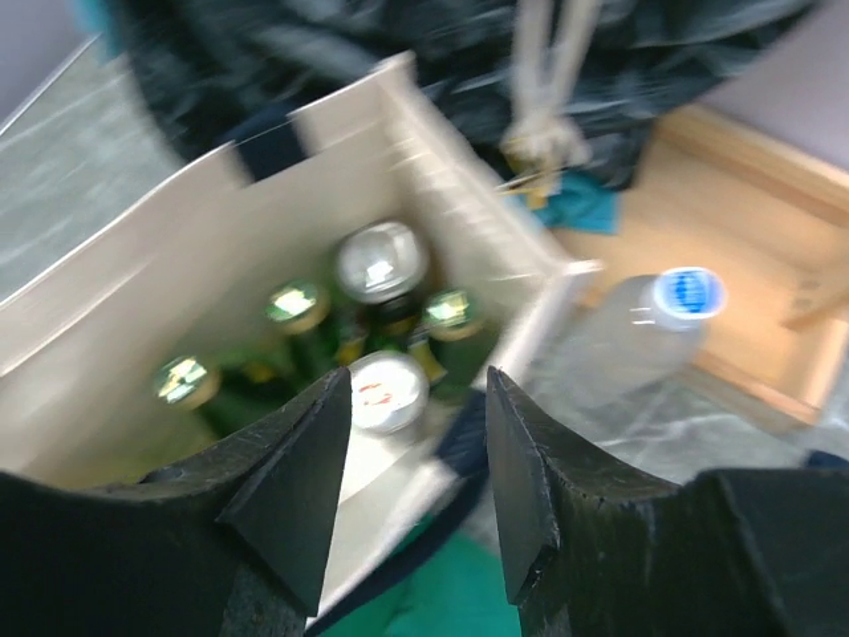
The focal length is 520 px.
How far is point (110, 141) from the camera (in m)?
0.55
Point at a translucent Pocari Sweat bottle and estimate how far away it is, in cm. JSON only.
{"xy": [646, 331], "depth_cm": 29.9}
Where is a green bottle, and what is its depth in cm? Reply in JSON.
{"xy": [190, 384], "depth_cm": 27.8}
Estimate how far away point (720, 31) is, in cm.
31.2
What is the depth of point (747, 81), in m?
0.45
